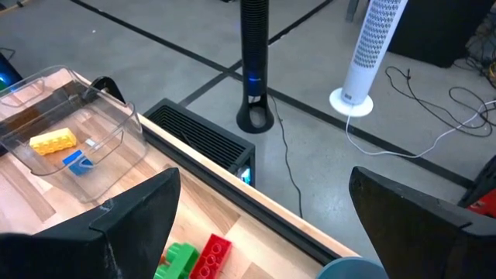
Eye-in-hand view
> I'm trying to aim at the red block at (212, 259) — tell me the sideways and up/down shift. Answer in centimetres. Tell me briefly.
5.7 cm left and 21.8 cm down, then it's aligned.
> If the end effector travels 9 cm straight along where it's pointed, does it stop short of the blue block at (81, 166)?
Yep.
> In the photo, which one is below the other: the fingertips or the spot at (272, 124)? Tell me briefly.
The fingertips appear below the spot at (272, 124) in the photo.
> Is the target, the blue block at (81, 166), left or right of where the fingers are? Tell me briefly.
Left, no doubt.
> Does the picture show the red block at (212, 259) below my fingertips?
Yep.
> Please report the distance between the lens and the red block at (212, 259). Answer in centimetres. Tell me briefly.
34.0 cm or so.
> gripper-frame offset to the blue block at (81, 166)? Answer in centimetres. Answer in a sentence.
In gripper coordinates, the offset from the fingertips to the blue block at (81, 166) is 24.9 cm left, 10.9 cm down and 22.5 cm forward.
